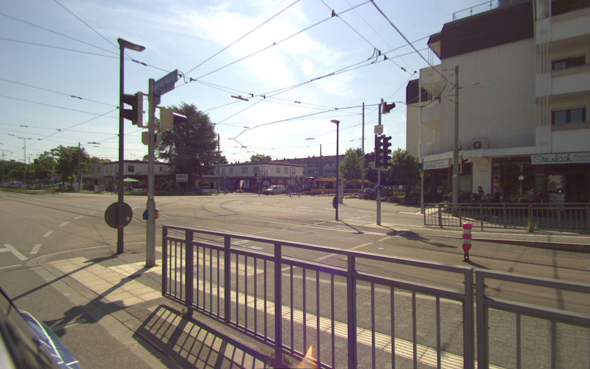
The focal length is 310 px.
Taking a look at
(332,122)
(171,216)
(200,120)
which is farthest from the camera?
(200,120)

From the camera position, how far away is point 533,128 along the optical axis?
58.3 ft

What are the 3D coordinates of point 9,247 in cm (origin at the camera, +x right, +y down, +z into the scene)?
(-700, 155, 765)

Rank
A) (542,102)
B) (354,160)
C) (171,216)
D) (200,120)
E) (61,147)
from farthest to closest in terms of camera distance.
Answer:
1. (61,147)
2. (200,120)
3. (354,160)
4. (542,102)
5. (171,216)

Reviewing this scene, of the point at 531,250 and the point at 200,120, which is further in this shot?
the point at 200,120

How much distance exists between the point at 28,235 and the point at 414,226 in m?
14.0

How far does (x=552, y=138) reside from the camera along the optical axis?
15.8m

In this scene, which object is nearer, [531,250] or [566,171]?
[531,250]

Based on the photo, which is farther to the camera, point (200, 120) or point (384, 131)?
point (200, 120)

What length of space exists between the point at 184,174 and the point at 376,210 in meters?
50.5

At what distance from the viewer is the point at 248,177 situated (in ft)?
243

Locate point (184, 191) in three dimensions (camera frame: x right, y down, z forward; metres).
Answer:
(-21.65, 1.54, 62.87)

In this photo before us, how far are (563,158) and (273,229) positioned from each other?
1539cm

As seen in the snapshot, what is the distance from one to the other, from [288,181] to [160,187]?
98.1ft

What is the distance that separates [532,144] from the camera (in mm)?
17782

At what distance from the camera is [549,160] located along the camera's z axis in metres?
16.0

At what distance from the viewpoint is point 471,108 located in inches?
780

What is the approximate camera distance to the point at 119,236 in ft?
31.0

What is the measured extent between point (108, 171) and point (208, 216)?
72.6 metres

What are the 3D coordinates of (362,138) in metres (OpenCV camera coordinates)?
(9.23, -5.64, 39.48)

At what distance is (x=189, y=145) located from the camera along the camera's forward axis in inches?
2496

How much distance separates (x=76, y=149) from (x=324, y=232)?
81503 mm

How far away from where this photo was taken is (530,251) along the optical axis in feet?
26.3
